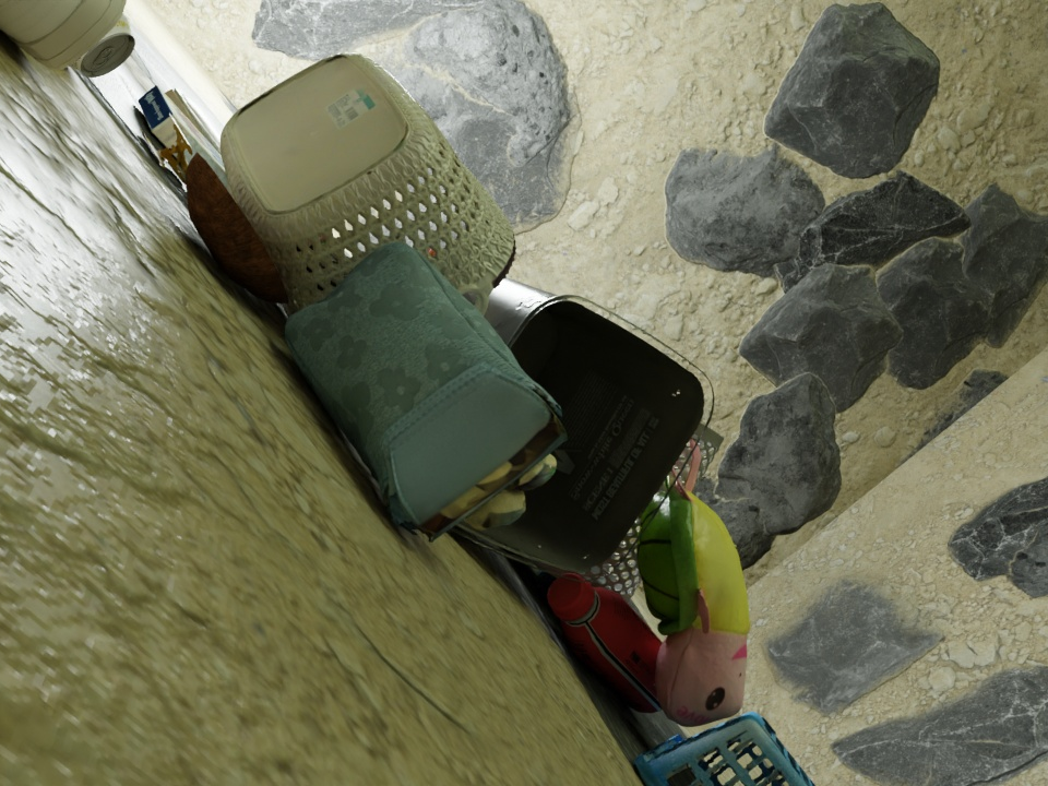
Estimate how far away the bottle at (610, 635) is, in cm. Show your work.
Opposite edges: (546, 595), (661, 710)
Real span ≈ 13.9 cm
Span in the image = √((661 − 546)² + (710 − 595)²) = 163 px
Focal length ≈ 1000 px
Distance from the camera = focal length × real span ÷ span in the image = 1000 × 13.9 ÷ 163 = 85.3 cm
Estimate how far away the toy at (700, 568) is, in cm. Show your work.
Opposite edges: (694, 444), (732, 715)
Real span ≈ 23.1 cm
Span in the image = √((732 − 694)² + (715 − 444)²) = 274 px
Distance from the camera = focal length × real span ÷ span in the image = 1000 × 23.1 ÷ 274 = 84.3 cm
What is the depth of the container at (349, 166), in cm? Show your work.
Opposite edges: (230, 192), (490, 193)
Real span ≈ 19.8 cm
Span in the image = √((490 − 230)² + (193 − 192)²) = 260 px
Distance from the camera = focal length × real span ÷ span in the image = 1000 × 19.8 ÷ 260 = 76.2 cm
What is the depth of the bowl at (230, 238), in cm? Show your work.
Opposite edges: (189, 162), (280, 304)
Real span ≈ 11.2 cm
Span in the image = √((280 − 189)² + (304 − 162)²) = 169 px
Distance from the camera = focal length × real span ÷ span in the image = 1000 × 11.2 ÷ 169 = 66.3 cm
